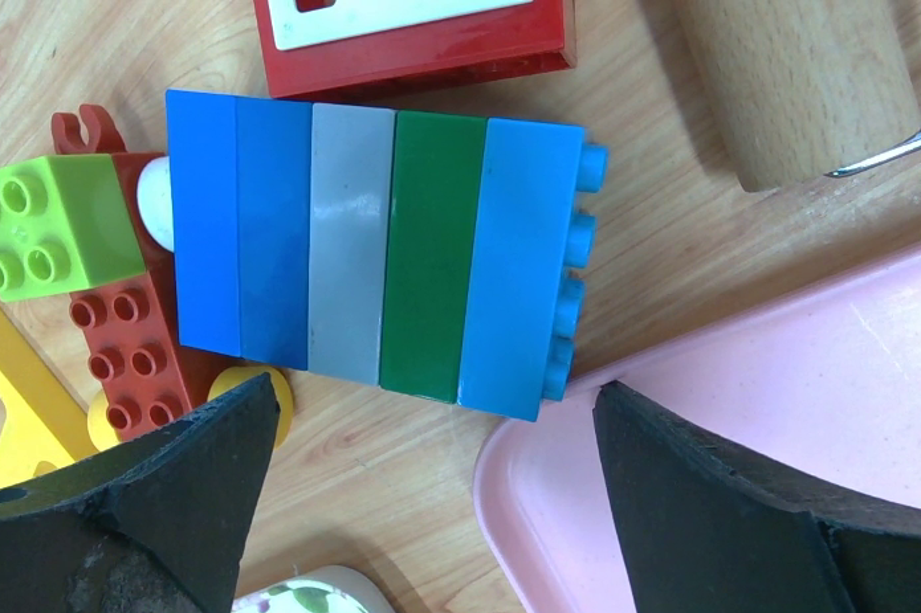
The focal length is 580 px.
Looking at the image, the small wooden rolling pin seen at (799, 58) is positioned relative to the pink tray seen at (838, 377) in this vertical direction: up.
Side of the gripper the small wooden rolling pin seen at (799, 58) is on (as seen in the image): right
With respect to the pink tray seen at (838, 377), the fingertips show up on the left side of the frame.
